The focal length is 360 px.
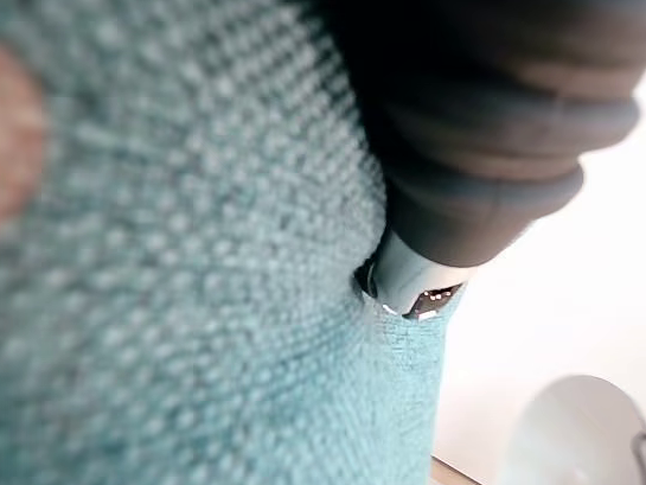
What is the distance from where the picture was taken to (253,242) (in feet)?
0.206

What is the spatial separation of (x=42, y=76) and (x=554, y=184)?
3.06 inches

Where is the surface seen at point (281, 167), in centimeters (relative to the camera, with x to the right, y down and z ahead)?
(-0.7, -1.3, 6.4)

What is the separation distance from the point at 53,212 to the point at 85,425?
3.2cm

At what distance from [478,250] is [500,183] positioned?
0.050 ft

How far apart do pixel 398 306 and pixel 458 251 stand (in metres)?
0.025

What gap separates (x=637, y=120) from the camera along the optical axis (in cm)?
5.7

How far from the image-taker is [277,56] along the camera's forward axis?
6.0 cm

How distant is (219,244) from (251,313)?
1.5 centimetres

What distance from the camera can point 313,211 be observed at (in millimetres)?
72

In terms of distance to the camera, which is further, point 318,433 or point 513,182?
point 318,433

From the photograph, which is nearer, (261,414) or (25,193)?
(25,193)

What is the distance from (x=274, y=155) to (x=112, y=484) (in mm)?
60

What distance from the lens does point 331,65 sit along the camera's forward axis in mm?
68

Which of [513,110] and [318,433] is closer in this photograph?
[513,110]

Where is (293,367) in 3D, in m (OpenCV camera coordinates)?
(-0.006, 0.026, 0.077)

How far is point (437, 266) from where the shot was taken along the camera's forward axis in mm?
77

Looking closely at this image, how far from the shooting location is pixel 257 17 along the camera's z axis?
56 mm

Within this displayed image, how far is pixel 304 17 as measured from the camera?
0.203 ft

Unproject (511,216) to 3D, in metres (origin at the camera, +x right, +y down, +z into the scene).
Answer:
(0.036, -0.005, 0.065)

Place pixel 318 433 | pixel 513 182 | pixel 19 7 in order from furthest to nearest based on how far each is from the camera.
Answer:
1. pixel 318 433
2. pixel 513 182
3. pixel 19 7

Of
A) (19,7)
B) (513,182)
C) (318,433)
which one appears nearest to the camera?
(19,7)

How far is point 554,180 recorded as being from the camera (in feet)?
0.202
